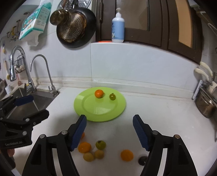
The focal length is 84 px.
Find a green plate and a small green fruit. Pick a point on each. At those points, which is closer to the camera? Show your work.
Green plate: pixel (89, 113), depth ≈ 30.2 cm
Small green fruit: pixel (112, 96), depth ≈ 36.9 cm
Comparison: 30.2 < 36.9
Closer to the camera: green plate
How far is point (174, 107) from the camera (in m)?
0.338
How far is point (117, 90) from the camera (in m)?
0.450
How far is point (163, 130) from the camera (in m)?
0.241
